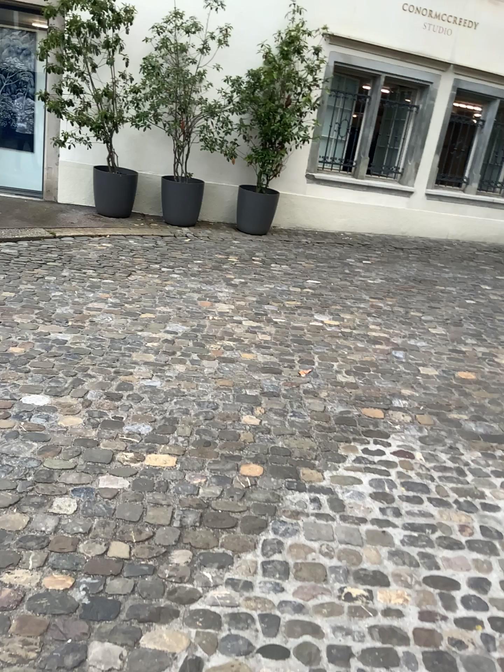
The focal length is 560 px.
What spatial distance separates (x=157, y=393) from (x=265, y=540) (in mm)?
1133

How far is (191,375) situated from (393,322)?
1.96m

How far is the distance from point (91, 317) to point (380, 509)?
233cm

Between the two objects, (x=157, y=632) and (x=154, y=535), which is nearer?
(x=157, y=632)

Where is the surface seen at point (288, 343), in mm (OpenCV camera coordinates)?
(249, 101, 3678)

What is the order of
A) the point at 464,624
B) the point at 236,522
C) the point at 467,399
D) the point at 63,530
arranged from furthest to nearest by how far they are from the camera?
1. the point at 467,399
2. the point at 236,522
3. the point at 63,530
4. the point at 464,624

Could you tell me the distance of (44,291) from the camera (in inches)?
161

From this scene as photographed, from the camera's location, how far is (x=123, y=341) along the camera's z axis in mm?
3408

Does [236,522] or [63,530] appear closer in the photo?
[63,530]

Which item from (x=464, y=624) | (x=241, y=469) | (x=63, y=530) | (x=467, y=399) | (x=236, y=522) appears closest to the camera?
(x=464, y=624)

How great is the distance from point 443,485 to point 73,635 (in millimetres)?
1560

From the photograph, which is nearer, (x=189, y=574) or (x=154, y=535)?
(x=189, y=574)

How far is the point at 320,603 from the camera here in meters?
1.68

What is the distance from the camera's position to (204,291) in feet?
14.9

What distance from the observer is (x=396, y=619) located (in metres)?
1.66

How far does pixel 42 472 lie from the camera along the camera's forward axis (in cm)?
213

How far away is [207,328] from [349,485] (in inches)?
69.8

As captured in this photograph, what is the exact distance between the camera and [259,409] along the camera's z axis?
9.22 feet

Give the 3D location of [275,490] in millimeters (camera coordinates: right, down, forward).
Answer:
(97, 639, 2193)

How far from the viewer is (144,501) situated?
2039 millimetres

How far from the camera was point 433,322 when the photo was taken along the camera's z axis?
14.8 feet

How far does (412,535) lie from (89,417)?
1.47 meters

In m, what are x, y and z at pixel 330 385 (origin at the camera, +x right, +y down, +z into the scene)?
(0.45, 0.32, 3.16)
